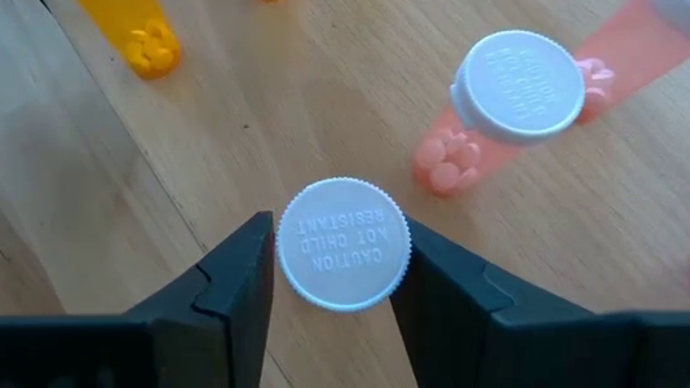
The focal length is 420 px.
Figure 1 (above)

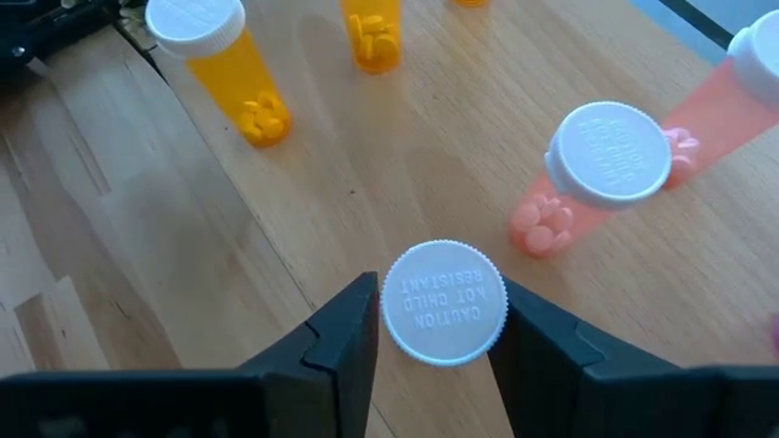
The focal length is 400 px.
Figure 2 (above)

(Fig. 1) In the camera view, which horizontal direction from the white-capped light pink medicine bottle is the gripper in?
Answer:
left
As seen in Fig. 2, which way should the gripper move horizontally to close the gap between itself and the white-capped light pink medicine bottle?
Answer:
right
